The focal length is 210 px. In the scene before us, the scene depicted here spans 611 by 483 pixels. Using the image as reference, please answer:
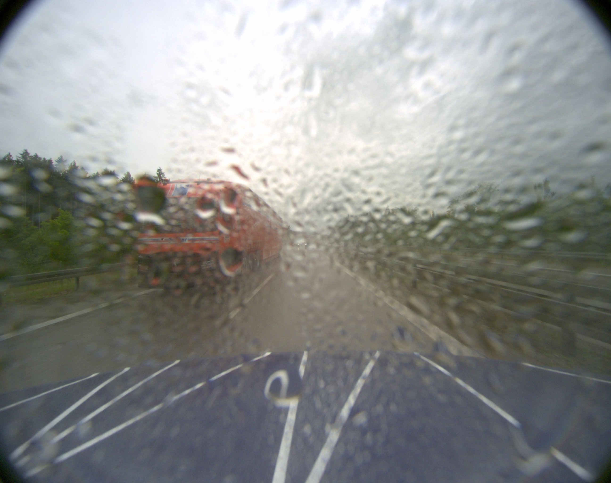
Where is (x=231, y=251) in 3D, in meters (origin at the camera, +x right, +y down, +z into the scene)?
(-2.61, 0.27, 7.47)

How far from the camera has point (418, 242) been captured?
1462 inches

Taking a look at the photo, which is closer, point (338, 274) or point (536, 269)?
point (338, 274)

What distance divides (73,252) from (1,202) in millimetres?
2967

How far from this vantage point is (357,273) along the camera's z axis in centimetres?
999

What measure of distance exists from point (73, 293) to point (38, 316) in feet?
9.68

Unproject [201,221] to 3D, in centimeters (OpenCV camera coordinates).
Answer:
(-404, -86, 823)

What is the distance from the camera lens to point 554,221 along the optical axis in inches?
619

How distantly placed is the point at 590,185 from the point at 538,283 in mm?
13390

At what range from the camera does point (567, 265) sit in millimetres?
12928

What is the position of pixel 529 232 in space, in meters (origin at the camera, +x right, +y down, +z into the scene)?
(20.19, -1.00, 19.41)

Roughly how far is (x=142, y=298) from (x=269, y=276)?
16.0ft

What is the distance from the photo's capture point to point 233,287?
24.8 feet

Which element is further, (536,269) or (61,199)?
(61,199)

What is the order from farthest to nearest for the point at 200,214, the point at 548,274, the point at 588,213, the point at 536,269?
the point at 588,213 → the point at 536,269 → the point at 548,274 → the point at 200,214

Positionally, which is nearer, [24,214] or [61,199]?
[24,214]

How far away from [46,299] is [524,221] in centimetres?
3172

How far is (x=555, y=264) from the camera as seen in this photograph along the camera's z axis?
13.4 m

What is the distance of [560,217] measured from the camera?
15477 millimetres

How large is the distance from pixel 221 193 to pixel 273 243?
9.53 metres

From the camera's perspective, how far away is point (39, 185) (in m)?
55.6

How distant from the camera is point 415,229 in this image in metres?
39.4

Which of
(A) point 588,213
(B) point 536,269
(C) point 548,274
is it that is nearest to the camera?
(C) point 548,274
